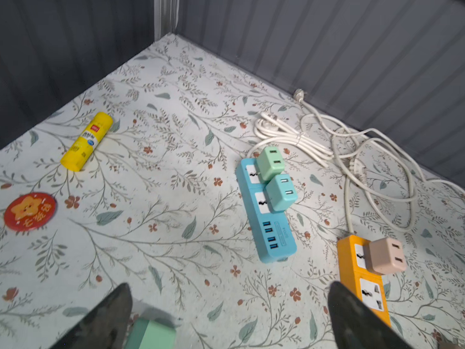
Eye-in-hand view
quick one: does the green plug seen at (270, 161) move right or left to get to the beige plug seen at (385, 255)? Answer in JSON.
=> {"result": "right"}
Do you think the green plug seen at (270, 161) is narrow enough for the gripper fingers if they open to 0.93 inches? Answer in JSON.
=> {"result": false}
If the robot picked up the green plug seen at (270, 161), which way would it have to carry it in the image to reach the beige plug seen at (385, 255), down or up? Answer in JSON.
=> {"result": "down"}
